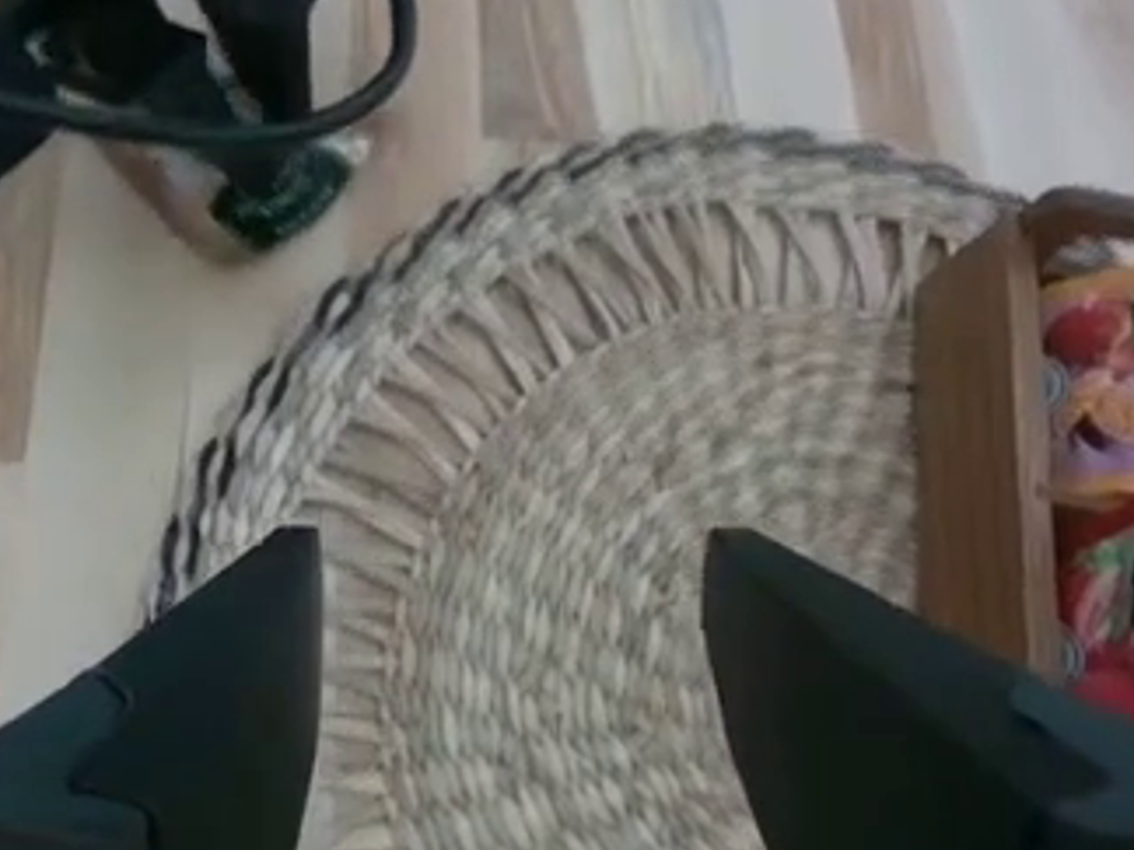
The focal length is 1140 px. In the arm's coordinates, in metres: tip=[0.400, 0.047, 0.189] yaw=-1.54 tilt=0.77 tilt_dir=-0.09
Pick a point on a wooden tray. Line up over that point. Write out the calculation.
Wooden tray: at (981, 414)
Where the gripper would land: (357, 745)
Offset right in the image ≈ 0.165 m
Offset up in the image ≈ 0.083 m
Image right, in the arm's axes = (cos(yaw), sin(yaw)) = (cos(-1.54), sin(-1.54)) = (0.031, -1.000)
Image up, in the arm's axes = (-sin(yaw), cos(yaw)) = (1.000, 0.031)
Move = offset right · image right + offset up · image up = 0.165 · (0.031, -1.000) + 0.083 · (1.000, 0.031) = (0.088, -0.162) m
New position = tip + move = (0.400, 0.047) + (0.088, -0.162) = (0.488, -0.115) m
Distance to move = √(0.088² + (-0.162)²) = 0.184 m
Lined up already (within 0.02 m)? 0.184 ≥ 0.02, so no
